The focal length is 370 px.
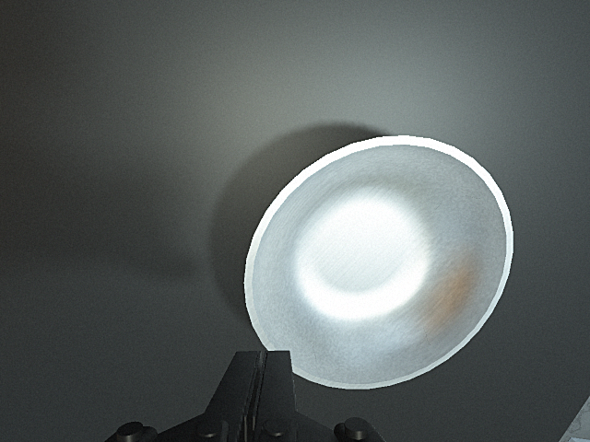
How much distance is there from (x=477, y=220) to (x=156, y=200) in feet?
0.46

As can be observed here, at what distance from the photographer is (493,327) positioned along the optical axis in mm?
213

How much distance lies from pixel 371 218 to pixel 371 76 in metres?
0.06

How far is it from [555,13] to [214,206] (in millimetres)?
170

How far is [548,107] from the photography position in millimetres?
173

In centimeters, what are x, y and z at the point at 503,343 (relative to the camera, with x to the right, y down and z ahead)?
(12.4, 7.3, 21.8)

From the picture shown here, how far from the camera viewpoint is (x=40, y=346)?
0.562 ft

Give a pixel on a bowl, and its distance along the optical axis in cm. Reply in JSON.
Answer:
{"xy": [379, 261], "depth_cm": 18.1}

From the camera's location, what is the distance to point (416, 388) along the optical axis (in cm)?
21.9

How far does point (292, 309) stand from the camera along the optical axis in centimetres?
17.3

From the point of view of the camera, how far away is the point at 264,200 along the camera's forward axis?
16.5cm

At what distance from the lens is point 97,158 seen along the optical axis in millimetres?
148

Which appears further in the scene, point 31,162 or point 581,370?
point 581,370

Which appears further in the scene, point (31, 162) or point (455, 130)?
point (455, 130)

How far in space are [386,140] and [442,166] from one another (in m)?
0.03

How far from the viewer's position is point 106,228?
158 millimetres

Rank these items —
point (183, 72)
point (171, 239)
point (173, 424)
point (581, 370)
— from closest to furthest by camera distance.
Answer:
1. point (183, 72)
2. point (171, 239)
3. point (173, 424)
4. point (581, 370)

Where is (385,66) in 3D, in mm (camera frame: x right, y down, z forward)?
(38, -65, 155)
